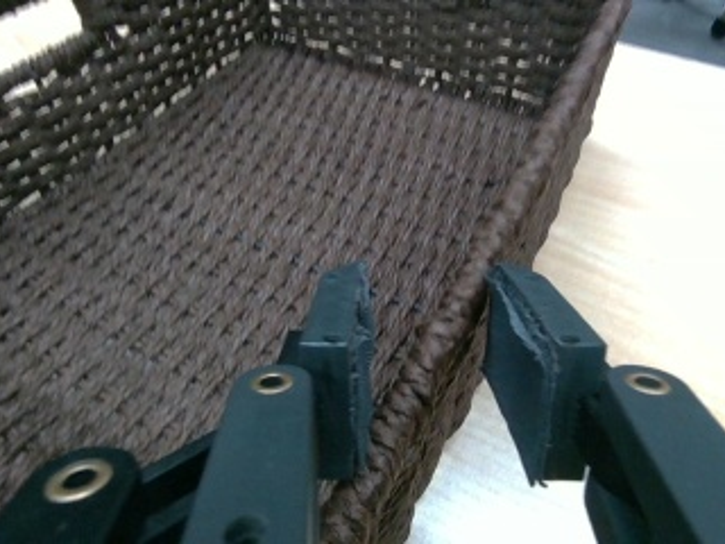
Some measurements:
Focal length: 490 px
The camera's distance to the surface at (100,69) is greater than its distance to the surface at (567,343) by 20.9 centimeters.
A string stretched from the stiff basket seen at (189,227) to the surface at (32,429) would measure 10.9 centimeters.
Between the surface at (608,87) and the stiff basket seen at (189,227), the more distant from the lens is the surface at (608,87).
The distance between the lens and the surface at (619,252) is 26.3 centimeters.
Measured from the camera, the surface at (474,456) is 20.0 centimeters away.
The estimated depth of the surface at (32,429) from the camera is 18.9 centimeters.
In camera coordinates, the surface at (37,456) has a depth of 18.2 centimeters.
